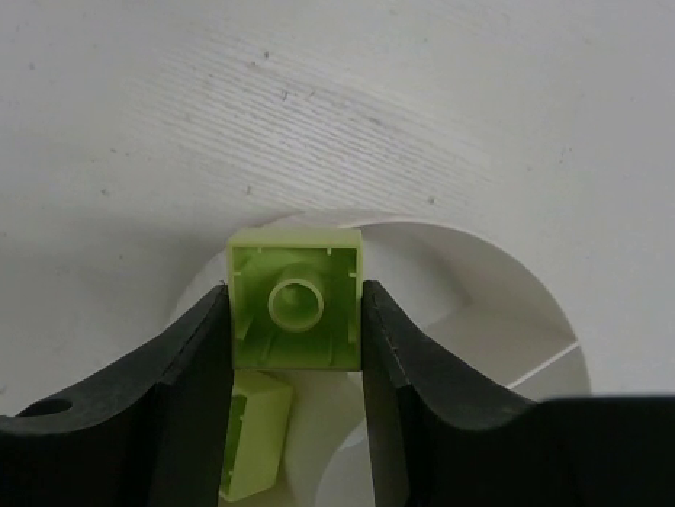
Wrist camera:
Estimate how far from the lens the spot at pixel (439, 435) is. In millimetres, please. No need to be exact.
Looks like 50 mm.

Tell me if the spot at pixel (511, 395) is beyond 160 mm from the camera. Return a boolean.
false

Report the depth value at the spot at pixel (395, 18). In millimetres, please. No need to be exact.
It's 257 mm away.

